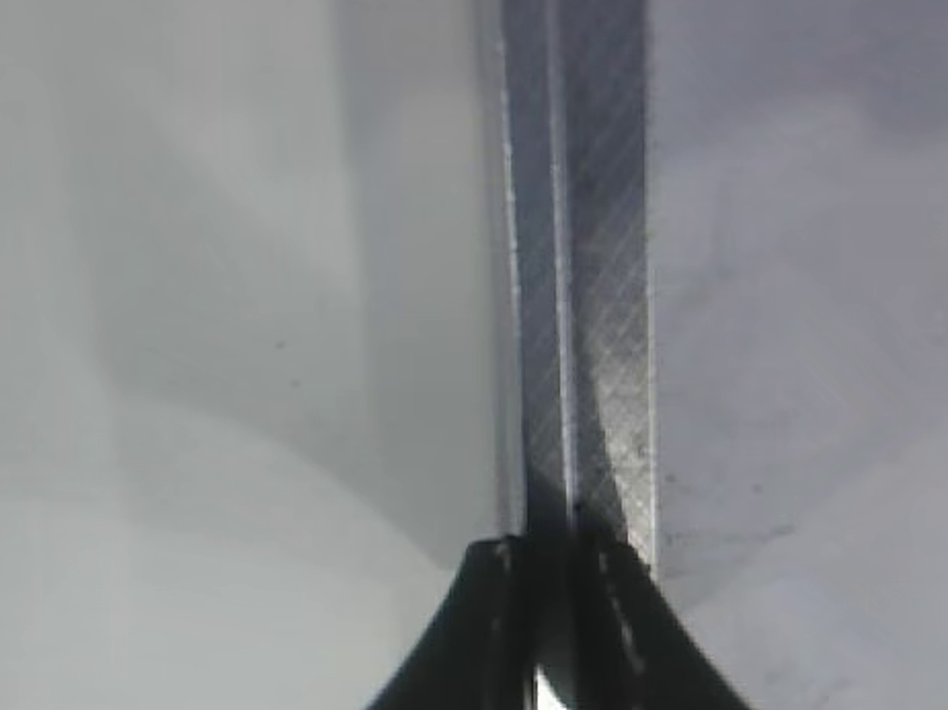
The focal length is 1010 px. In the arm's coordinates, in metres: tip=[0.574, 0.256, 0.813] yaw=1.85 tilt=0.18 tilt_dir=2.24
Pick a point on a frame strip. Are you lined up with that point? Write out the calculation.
Frame strip: at (585, 261)
Going straight down, the gripper lands at: (546, 616)
Error right in the picture ≈ 0.004 m
Error up in the picture ≈ 0.045 m
Picture right, in the arm's axes = (cos(yaw), sin(yaw)) = (cos(1.85), sin(1.85)) = (-0.276, 0.961)
Picture up, in the arm's axes = (-sin(yaw), cos(yaw)) = (-0.961, -0.276)
Move = error right · picture right + error up · picture up = 0.004 · (-0.276, 0.961) + 0.045 · (-0.961, -0.276) = (-0.044, -0.009) m
Goal = tip + move = (0.574, 0.256) + (-0.044, -0.009) = (0.530, 0.247) m
Distance to move = √((-0.044)² + (-0.009)²) = 0.045 m
Lined up (within 0.02 m)? 0.045 ≥ 0.02, so no
